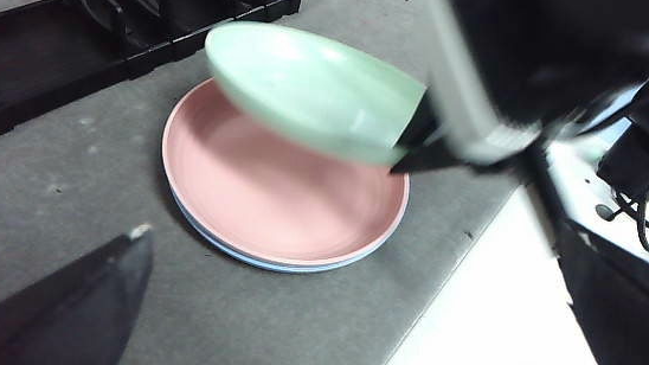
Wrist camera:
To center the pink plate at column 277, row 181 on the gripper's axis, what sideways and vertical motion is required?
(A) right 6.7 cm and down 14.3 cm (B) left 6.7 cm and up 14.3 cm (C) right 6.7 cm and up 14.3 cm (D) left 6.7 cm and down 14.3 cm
D
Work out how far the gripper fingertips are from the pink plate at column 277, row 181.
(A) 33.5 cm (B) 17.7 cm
A
